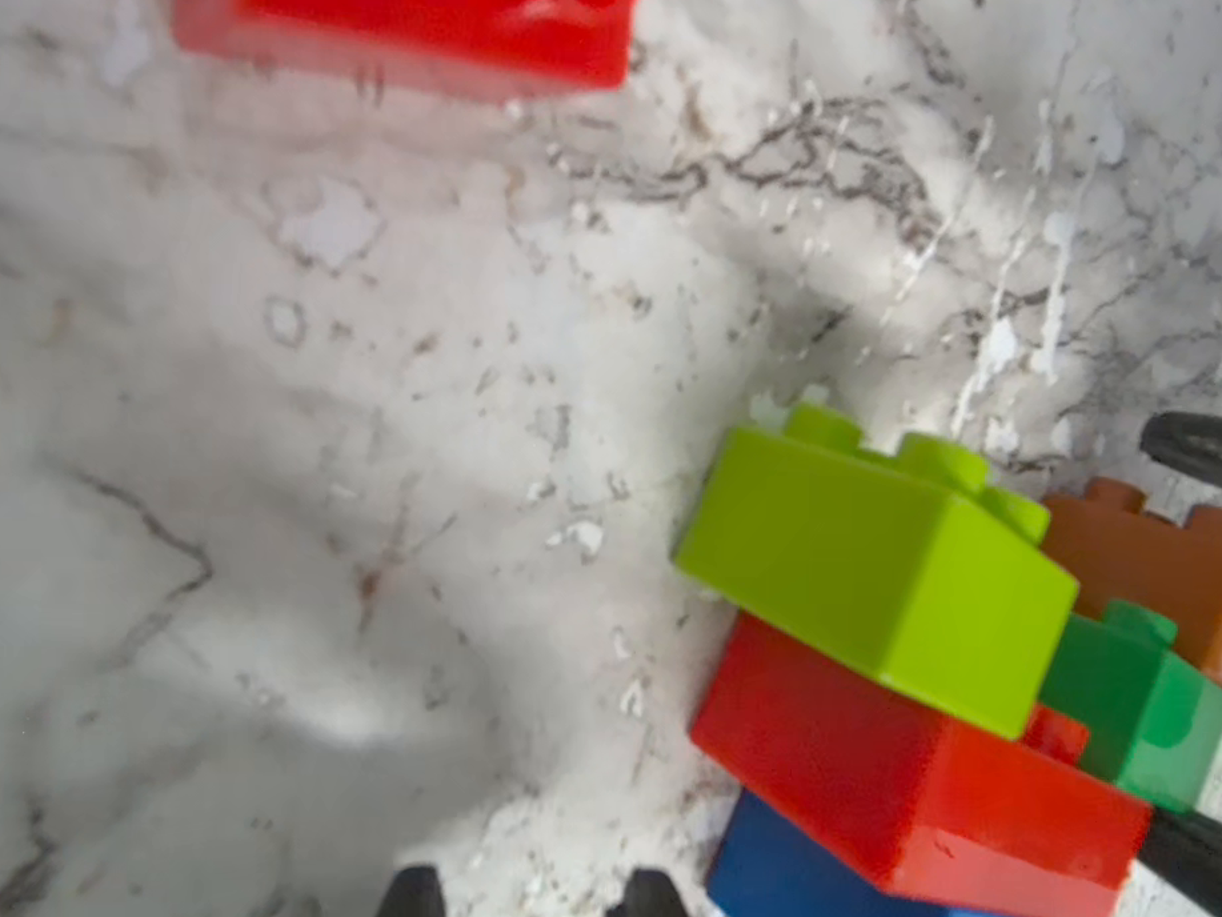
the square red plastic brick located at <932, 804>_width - 0.8 inches
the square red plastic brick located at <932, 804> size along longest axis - 2.5 inches
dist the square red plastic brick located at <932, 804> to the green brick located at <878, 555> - 1.1 inches
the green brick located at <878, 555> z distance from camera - 3.6 inches
